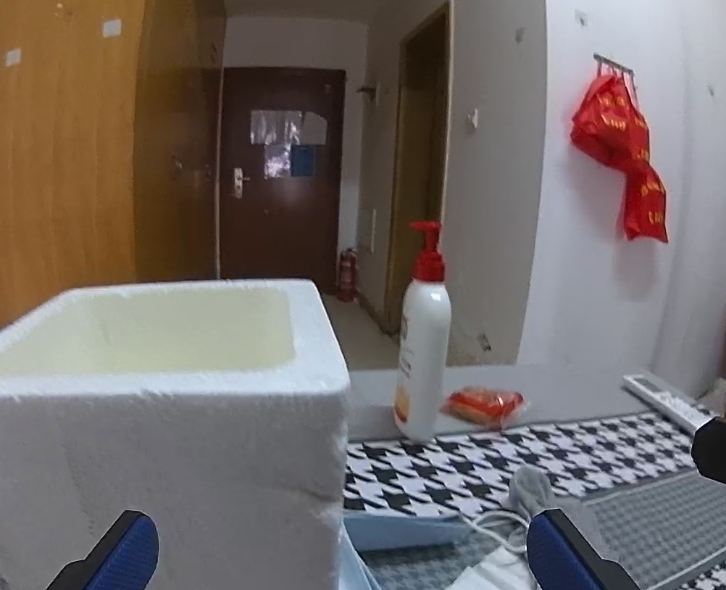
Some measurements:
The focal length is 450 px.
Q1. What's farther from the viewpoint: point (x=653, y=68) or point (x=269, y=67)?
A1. Point (x=269, y=67)

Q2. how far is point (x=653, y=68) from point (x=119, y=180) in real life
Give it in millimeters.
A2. Around 1947 mm

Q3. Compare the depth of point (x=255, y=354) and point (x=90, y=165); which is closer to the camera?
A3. Point (x=255, y=354)

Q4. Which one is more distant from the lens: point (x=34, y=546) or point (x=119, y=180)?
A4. Point (x=119, y=180)

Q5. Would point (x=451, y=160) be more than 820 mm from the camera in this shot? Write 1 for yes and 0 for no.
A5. 1

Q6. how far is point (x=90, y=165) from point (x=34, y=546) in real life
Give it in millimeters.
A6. Around 1326 mm

